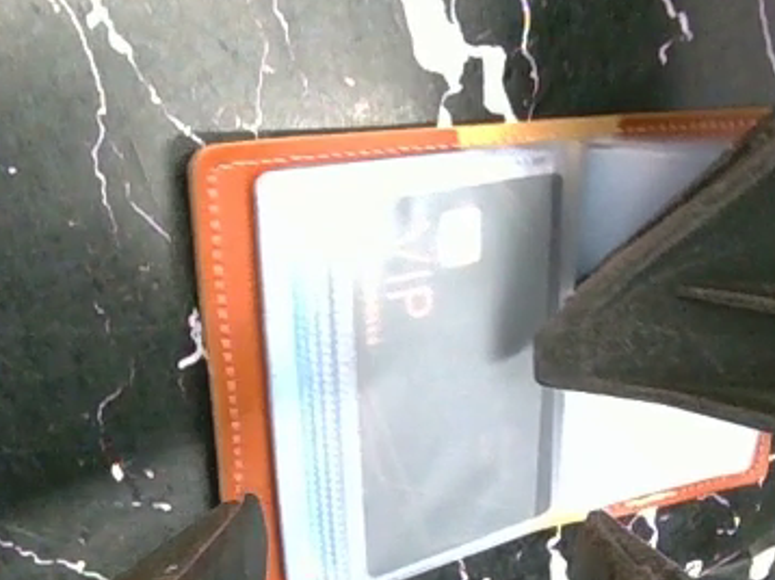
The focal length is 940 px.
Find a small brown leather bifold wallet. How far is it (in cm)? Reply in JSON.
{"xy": [395, 243], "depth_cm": 18.7}
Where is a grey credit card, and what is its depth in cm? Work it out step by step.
Location: (453, 304)
Opposite edges: (450, 548), (458, 188)
Apparent size = √((458 − 450)² + (548 − 188)²) = 360 px
True size ≈ 8.3 cm
Depth = focal length × true size ÷ apparent size = 940 × 8.3 ÷ 360 = 21.7 cm
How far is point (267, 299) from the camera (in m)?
0.192
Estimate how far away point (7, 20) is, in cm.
15.9
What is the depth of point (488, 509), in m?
0.227
